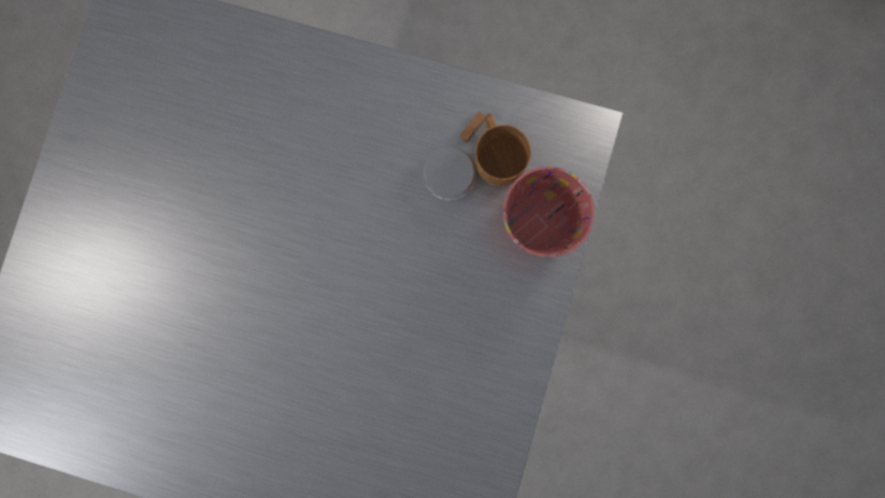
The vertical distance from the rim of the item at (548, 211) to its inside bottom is 0.109 m.
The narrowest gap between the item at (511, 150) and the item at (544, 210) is 0.006 m.
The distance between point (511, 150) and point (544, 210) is 0.114 m.
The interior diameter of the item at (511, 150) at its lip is 0.081 m.
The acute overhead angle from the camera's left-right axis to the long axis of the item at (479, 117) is 52 deg.
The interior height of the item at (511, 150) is 0.083 m.
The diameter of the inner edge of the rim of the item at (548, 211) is 0.125 m.
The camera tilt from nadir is 4 deg.
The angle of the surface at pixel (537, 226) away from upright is 90 deg.
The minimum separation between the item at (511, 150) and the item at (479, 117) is 0.012 m.
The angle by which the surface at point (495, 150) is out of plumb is 89 deg.
